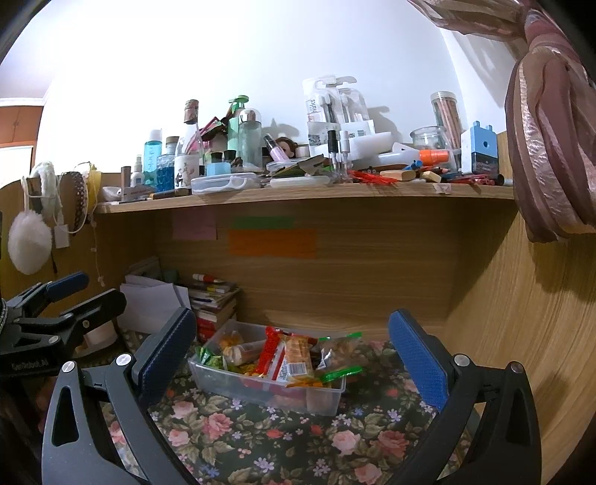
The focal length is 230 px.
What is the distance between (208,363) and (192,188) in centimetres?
27.7

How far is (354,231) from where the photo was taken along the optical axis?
455mm

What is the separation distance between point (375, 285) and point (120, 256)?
0.615 meters

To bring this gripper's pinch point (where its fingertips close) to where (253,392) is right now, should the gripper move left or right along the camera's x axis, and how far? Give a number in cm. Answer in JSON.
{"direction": "left", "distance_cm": 6.2}

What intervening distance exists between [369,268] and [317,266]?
0.111 m

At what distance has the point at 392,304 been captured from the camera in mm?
466

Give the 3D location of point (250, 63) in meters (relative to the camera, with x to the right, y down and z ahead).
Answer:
(-0.104, -0.463, 0.437)

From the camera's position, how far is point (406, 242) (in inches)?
16.96

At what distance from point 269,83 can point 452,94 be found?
0.398 meters

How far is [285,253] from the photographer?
50.4 centimetres

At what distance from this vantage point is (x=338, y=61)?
390 millimetres

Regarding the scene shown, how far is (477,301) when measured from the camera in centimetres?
29.5

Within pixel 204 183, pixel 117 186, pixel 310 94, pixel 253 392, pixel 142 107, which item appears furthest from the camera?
pixel 142 107

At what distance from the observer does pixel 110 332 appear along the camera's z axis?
0.360 meters

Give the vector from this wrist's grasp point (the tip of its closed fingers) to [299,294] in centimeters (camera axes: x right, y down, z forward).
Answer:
(1.5, 7.1, 38.8)

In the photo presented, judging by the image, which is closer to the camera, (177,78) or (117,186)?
(117,186)

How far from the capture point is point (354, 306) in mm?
490

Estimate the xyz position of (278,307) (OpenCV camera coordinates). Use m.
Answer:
(-0.033, 0.143, 0.539)

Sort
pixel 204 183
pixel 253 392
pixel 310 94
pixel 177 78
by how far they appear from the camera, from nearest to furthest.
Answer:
pixel 204 183
pixel 253 392
pixel 310 94
pixel 177 78

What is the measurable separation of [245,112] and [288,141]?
9.6 cm

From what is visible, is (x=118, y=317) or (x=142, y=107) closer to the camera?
(x=118, y=317)

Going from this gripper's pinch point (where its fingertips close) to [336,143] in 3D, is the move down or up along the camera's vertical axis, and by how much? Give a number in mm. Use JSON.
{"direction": "up", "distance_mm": 155}

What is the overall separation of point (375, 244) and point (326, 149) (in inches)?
8.41

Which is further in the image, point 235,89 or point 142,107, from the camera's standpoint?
point 142,107

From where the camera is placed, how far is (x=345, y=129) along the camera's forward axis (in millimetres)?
374

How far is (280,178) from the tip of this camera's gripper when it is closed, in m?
0.184

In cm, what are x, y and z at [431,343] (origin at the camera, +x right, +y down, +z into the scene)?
(5.1, 3.5, 6.7)
